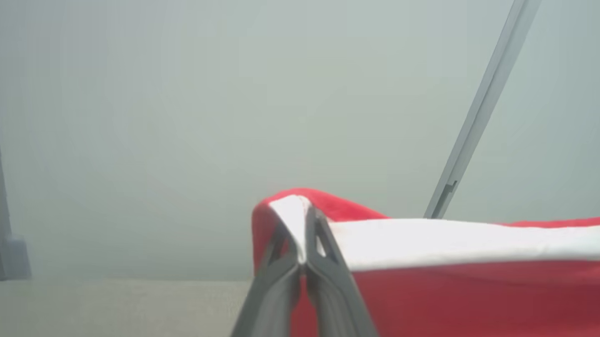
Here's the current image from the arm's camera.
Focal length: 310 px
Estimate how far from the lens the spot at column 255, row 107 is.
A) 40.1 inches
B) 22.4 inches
B

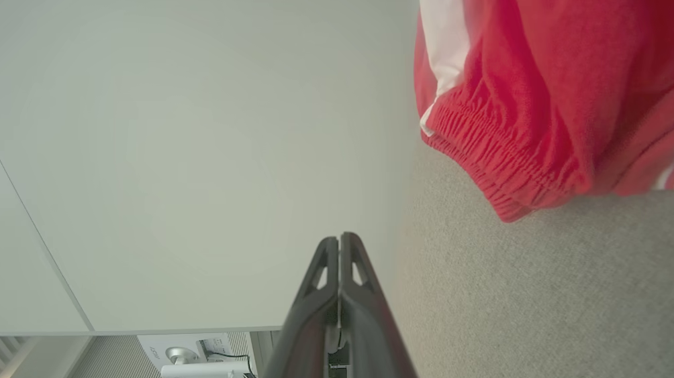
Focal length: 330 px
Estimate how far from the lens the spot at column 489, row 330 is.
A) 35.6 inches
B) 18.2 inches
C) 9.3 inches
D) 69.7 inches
C

